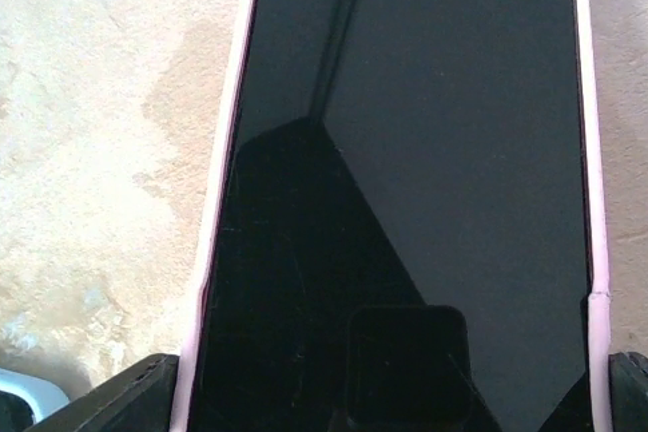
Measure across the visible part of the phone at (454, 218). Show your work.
Real size ≈ 7.3 cm
Edges: (205, 218), (603, 218)
Size in the image = 603 - 205 = 398 px
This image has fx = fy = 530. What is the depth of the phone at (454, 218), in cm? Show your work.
Distance from the camera = focal length * real size / size in the image = 530 * 7.3 / 398 = 9.7 cm
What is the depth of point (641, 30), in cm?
13.8
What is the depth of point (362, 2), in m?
0.110
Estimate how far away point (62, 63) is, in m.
0.186
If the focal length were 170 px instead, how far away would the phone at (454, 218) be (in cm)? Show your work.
Distance from the camera = focal length * real size / size in the image = 170 * 7.3 / 398 = 3.1 cm
